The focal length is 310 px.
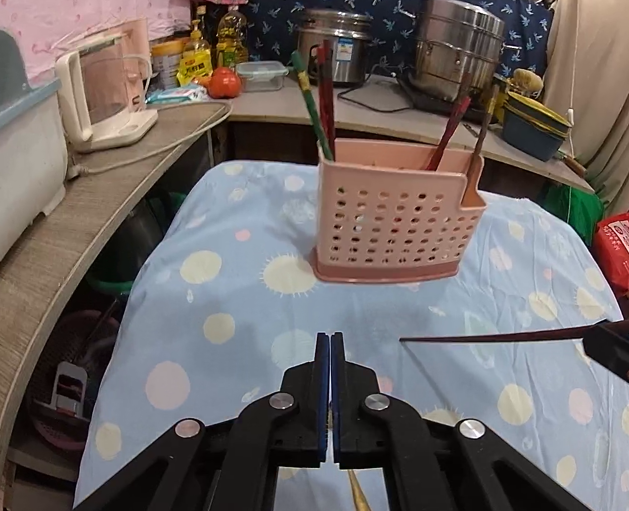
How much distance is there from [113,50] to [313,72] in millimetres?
605

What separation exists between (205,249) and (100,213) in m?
0.155

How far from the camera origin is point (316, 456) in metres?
0.063

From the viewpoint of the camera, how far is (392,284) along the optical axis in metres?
0.347

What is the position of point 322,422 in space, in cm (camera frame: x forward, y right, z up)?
(7.2, 0.2, -4.4)

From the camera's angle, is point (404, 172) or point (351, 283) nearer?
point (404, 172)

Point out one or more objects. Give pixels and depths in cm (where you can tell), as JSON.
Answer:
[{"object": "dark red chopstick", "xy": [498, 337]}, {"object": "kettle", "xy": [107, 84], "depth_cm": 45.3}, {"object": "gold spoon", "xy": [360, 505], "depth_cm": 17.6}]

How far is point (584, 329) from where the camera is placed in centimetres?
11.5

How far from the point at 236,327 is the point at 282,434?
0.781 feet

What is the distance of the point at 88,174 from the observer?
390mm

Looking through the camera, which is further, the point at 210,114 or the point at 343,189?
the point at 210,114

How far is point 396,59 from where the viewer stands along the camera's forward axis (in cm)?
101.9

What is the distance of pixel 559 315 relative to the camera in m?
0.310

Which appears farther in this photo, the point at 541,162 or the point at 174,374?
the point at 541,162

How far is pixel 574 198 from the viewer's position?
0.737 m

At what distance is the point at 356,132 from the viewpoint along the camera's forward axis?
2.318 ft

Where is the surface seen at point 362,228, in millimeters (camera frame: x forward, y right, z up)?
(297, 47, 26)

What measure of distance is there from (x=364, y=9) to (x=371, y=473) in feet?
4.237
